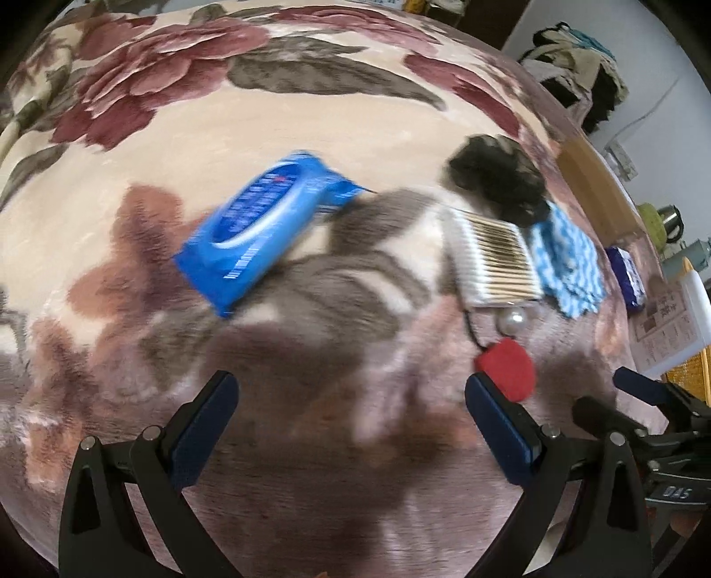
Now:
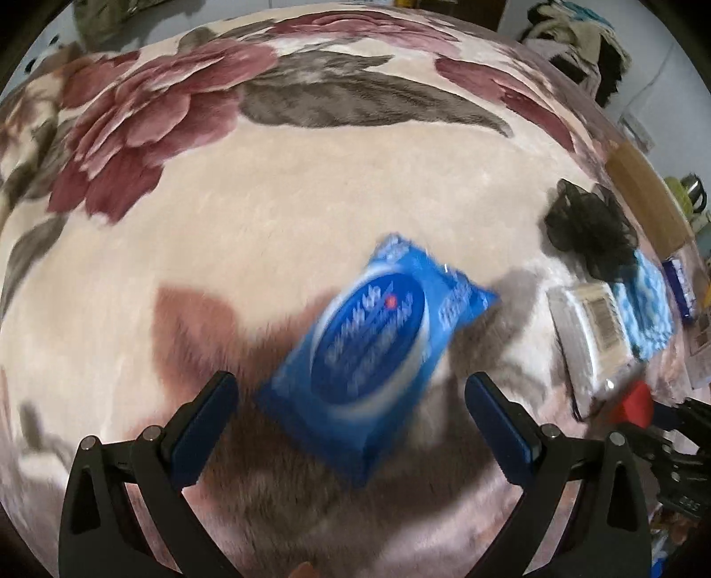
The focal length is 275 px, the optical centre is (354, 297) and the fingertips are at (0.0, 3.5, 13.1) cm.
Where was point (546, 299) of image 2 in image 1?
[436, 218]
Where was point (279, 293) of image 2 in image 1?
[213, 192]
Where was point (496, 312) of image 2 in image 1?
[376, 214]
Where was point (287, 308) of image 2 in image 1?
[215, 201]
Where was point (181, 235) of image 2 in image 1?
[156, 156]
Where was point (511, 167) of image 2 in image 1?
[432, 129]
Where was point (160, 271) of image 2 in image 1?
[133, 177]
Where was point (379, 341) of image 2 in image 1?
[261, 200]
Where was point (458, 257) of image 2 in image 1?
[357, 177]
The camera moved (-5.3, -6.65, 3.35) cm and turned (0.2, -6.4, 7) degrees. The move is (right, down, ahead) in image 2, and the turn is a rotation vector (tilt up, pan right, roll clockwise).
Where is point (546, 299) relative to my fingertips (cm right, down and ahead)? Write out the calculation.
Same point in image 1: (436, 218)
Lens distortion: too large to triangulate
Depth by eye ≈ 14.9 cm
Right of the camera ≈ 12.6 cm
Down from the camera ≈ 0.2 cm
From the fingertips = (right, down, depth) - fingertips = (12.6, 0.2, 14.9) - (0.0, 3.5, 13.1) = (12.6, -3.3, 1.8) cm
Is that point where the fingertips would close? no
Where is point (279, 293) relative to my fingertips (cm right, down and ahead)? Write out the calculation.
Same point in image 1: (213, 192)
Lens distortion: too large to triangulate
Depth by eye ≈ 16.3 cm
Right of the camera ≈ -4.6 cm
Down from the camera ≈ -0.2 cm
From the fingertips = (right, down, depth) - fingertips = (-4.6, -0.2, 16.3) - (0.0, 3.5, 13.1) = (-4.6, -3.7, 3.2) cm
Is that point where the fingertips would close? no
